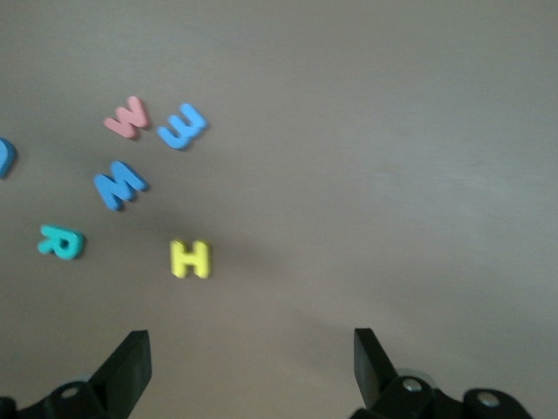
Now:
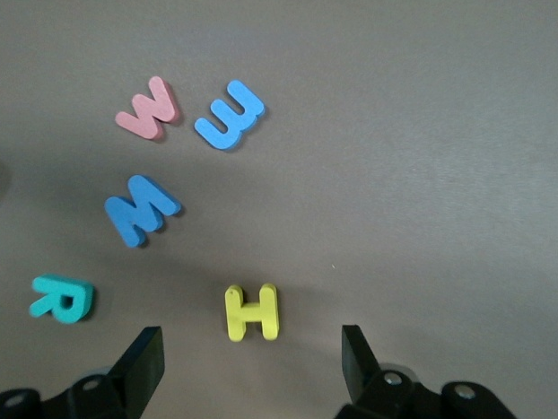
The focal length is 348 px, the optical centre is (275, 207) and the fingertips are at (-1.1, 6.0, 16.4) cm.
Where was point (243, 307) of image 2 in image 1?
[184, 255]
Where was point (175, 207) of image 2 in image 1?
[143, 185]
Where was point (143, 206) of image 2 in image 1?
[120, 183]
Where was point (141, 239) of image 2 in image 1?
[118, 204]
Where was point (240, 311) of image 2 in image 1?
[182, 257]
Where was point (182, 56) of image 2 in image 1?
[151, 83]
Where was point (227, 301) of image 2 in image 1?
[172, 249]
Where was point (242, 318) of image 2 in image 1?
[183, 262]
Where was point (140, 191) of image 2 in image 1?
[119, 172]
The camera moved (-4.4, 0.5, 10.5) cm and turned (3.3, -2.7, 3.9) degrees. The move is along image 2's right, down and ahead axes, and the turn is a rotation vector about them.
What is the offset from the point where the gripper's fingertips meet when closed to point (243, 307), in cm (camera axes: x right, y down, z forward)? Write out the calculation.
In image 1: (184, 255)
Lens distortion: small
Without the rotation = (184, 255) rotated by (-3.3, 2.7, -3.9) degrees = (205, 281)
Parallax in x = 205 - 243 = -38 px
Pixels from centre = 205 - 275 = -70 px
Depth = (focal length * move right - pixels from centre * move ahead) / parallax = (348 * (-4.4) - (-70) * 10.5) / (-38) = (-1531.2 - (-735)) / (-38) = -796.2 / (-38) = 21.0 cm
Right of the camera = (x - centre x) * depth / focal length = (243 - 275) * 21.0 / 348 = -1.9 cm
Down from the camera = (y - centre y) * depth / focal length = (307 - 207) * 21.0 / 348 = 6.0 cm
From the fingertips = (right, down, depth) - fingertips = (-1.9, 6.0, 21.0) - (-1.1, 6.0, 16.4) = (-0.8, 0.0, 4.6) cm
Would closing now pinch that exact spot? no
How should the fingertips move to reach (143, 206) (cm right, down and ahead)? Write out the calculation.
In image 1: (120, 183)
Lens distortion: small
Without the rotation = (120, 183) rotated by (-3.3, 2.7, -3.9) degrees = (139, 213)
Parallax in y = 213 - 206 = 7 px, too small to triangulate
Depth by eye ~ 20.0 cm
Right of the camera = (x - centre x) * depth / focal length = (143 - 275) * 20.0 / 348 = -7.6 cm
Down from the camera = (y - centre y) * depth / focal length = (206 - 207) * 20.0 / 348 = -0.1 cm
From the fingertips = (right, down, depth) - fingertips = (-7.6, -0.1, 20.0) - (-1.1, 6.0, 16.4) = (-6.5, -6.1, 3.6) cm
Would closing now pinch that exact spot? no
